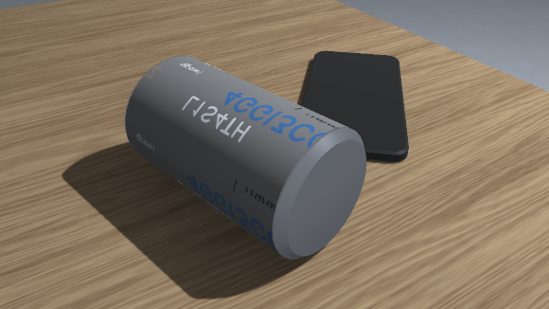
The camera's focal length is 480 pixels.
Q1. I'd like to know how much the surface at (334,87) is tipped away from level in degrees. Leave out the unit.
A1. 0

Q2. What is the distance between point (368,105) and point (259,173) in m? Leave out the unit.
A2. 0.16

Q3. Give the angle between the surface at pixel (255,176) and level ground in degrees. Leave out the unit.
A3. 58

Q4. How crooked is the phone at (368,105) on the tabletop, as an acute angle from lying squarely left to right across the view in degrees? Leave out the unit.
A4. 80

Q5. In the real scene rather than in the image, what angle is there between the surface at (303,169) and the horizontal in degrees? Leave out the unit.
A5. 54

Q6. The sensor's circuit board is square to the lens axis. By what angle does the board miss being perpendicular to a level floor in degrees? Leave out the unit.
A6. 35

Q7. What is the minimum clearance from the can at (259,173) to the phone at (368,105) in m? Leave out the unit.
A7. 0.03

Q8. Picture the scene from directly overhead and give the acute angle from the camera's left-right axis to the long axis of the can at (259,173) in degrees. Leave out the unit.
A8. 43

